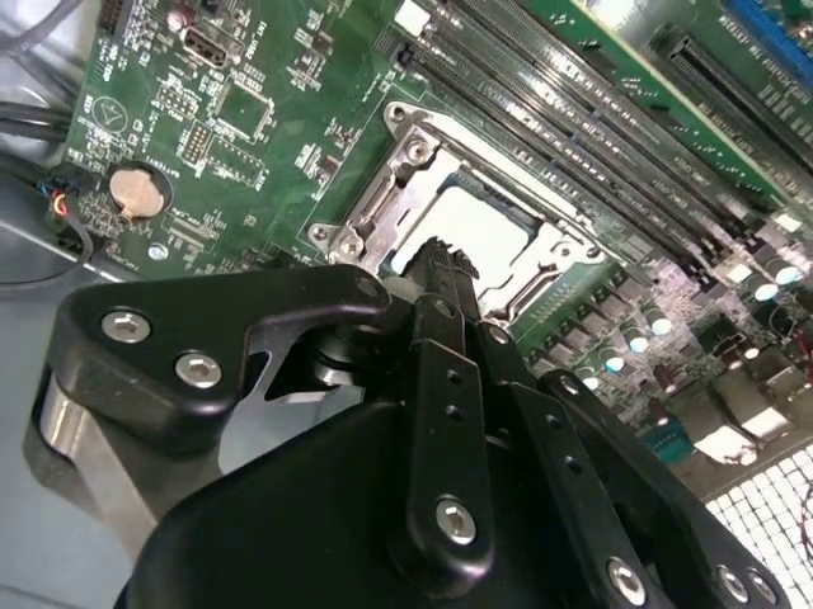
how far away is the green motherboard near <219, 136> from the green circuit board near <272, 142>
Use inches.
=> 0.8
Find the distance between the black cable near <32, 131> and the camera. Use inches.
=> 7.5
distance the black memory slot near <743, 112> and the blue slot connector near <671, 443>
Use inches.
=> 6.3
